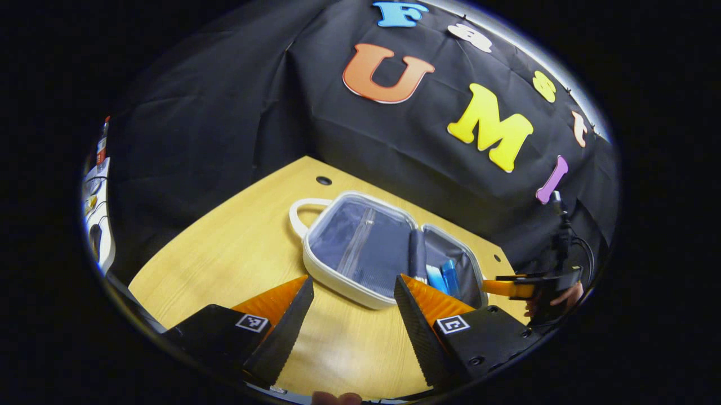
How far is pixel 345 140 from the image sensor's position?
597 mm

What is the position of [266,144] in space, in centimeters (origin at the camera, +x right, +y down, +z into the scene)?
(-36.5, -26.7, 59.3)

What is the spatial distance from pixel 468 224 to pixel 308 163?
2.435ft

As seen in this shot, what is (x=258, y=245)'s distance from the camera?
0.843ft

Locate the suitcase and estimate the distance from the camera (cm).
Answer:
[360,247], 31.1 cm

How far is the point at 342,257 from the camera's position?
0.892 feet

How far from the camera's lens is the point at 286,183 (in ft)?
1.412

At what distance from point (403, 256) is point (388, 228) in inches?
3.49

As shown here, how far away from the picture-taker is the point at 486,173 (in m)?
0.577

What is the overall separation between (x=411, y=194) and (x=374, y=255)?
44.0 cm

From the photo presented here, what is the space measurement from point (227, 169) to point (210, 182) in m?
0.088

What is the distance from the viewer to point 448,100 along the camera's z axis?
0.468m

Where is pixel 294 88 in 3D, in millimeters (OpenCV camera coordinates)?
(-236, -482, 487)

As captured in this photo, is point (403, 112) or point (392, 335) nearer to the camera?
point (392, 335)

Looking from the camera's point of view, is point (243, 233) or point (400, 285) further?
point (243, 233)

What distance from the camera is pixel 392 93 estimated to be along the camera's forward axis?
0.487m

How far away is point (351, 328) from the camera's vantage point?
20.9 cm

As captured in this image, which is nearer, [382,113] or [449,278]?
[449,278]

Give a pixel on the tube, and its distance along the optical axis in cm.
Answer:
(435, 278), 36.6 cm
